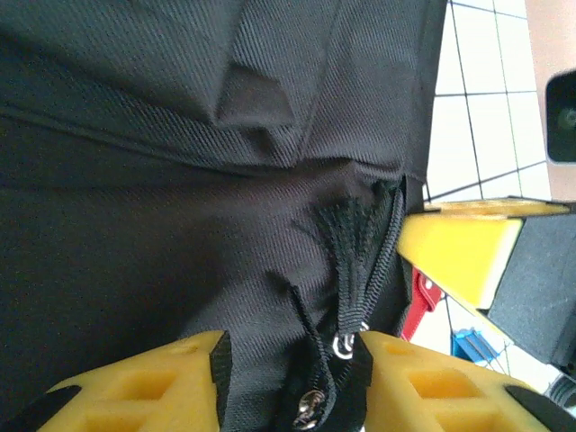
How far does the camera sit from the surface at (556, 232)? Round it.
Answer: about 12 cm
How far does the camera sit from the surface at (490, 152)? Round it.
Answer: about 42 cm
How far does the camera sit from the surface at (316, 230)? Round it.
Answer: about 12 cm
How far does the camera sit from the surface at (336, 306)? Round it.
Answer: about 12 cm
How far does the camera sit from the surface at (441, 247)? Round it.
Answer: about 13 cm
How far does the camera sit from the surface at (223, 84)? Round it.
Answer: about 10 cm
